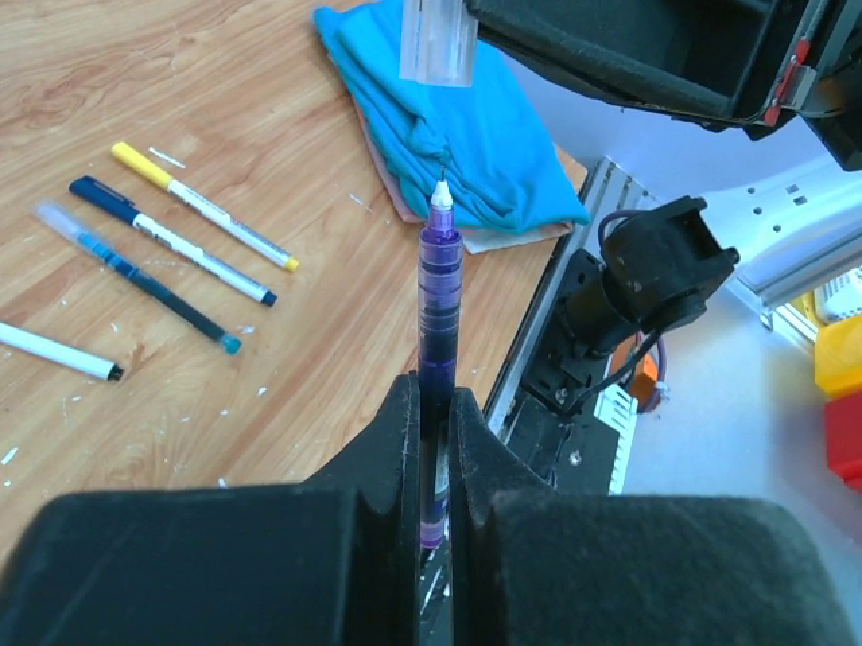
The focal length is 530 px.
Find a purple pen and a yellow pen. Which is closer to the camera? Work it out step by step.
Purple pen: pixel (438, 238), depth ≈ 10.9 cm
Yellow pen: pixel (121, 151), depth ≈ 34.7 cm
Comparison: 10.9 < 34.7
Closer to the camera: purple pen
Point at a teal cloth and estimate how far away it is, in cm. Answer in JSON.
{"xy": [482, 131], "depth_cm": 52.5}
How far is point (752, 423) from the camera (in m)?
0.568
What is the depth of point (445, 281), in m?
0.114
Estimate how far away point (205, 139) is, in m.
0.396
